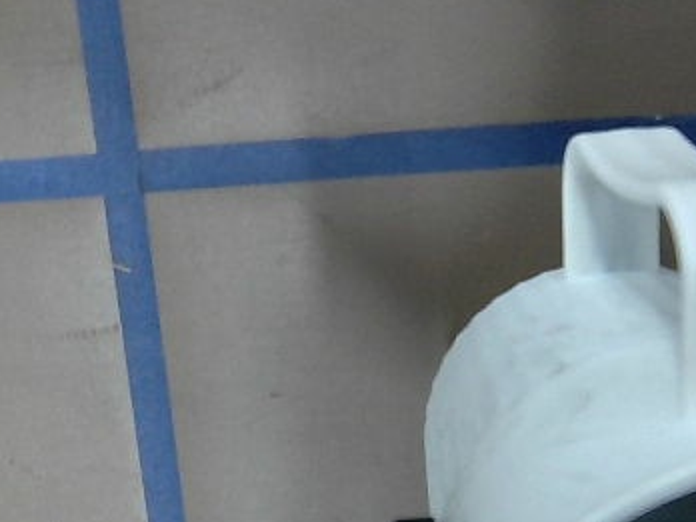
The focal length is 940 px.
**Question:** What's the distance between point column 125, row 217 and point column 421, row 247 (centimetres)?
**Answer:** roughly 7.1 centimetres

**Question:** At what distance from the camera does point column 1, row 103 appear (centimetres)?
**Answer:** roughly 22.1 centimetres

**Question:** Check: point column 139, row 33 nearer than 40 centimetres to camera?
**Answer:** yes

